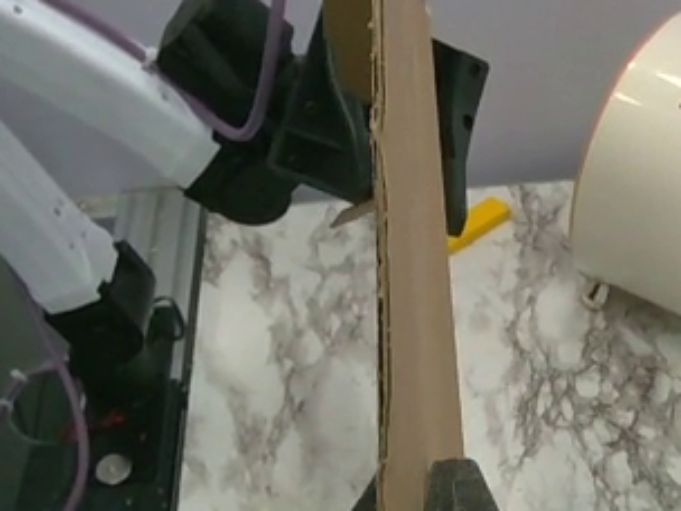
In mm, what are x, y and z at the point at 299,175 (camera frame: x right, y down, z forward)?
(-21, -42, 493)

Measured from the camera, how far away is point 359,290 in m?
0.89

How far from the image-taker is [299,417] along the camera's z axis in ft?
2.57

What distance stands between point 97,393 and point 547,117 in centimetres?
54.5

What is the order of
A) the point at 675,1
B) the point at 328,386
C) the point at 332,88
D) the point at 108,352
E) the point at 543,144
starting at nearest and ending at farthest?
the point at 332,88 → the point at 108,352 → the point at 328,386 → the point at 675,1 → the point at 543,144

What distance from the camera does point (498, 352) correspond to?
0.81m

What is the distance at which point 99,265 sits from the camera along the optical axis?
0.71 meters

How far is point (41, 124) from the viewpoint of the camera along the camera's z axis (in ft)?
3.24

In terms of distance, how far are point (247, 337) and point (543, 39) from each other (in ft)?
1.39

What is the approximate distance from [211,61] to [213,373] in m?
0.36

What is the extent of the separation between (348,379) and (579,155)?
403 millimetres

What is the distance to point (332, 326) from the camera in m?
0.86

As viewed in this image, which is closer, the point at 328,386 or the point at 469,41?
the point at 328,386

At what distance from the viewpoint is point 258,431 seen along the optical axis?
77.8 cm

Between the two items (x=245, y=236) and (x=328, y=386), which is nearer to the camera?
(x=328, y=386)

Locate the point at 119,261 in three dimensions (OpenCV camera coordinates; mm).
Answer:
(-172, 7, 736)

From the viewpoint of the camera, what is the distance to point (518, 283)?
87.0cm

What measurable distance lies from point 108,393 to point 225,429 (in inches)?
4.01

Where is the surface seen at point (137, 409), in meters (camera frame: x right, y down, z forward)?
(-0.176, 0.136, 0.797)

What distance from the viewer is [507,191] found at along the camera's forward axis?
0.97 meters

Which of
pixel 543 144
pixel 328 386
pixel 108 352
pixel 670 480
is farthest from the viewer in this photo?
pixel 543 144

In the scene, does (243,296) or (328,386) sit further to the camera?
(243,296)

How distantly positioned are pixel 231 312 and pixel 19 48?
38.3cm
